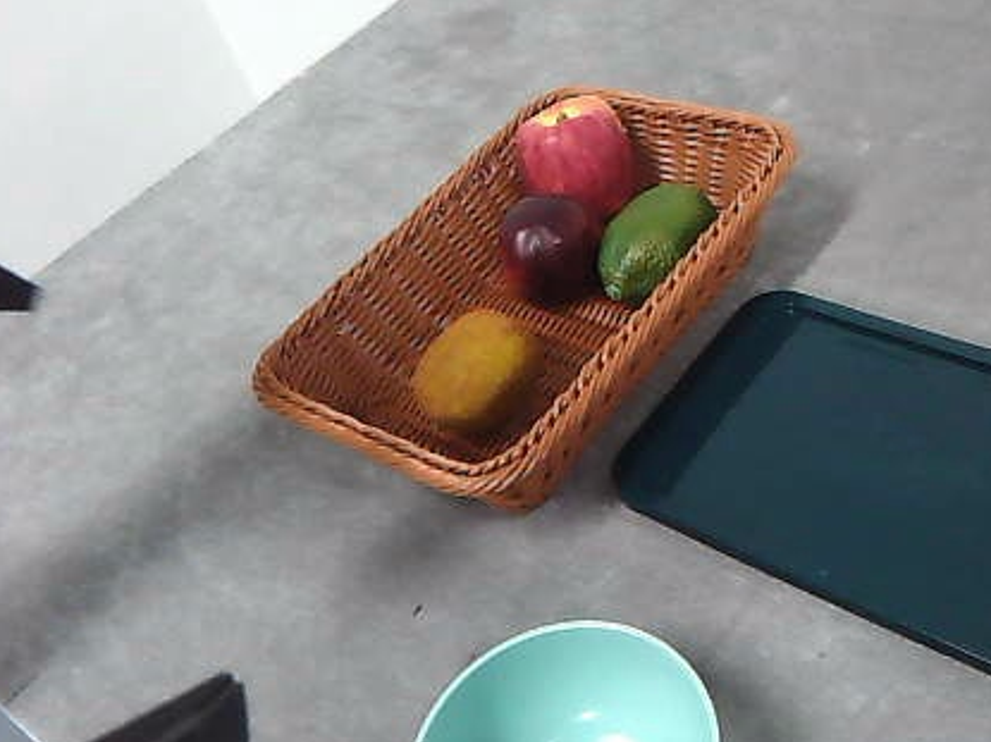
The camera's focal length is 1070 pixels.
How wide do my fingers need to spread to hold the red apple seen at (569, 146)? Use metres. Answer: It measures about 0.065 metres.
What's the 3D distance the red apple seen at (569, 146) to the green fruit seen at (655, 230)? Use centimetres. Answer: I get 8.6 centimetres.
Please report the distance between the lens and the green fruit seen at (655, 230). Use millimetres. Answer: About 575 millimetres.
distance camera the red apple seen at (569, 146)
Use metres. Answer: Somewhere near 0.618 metres.
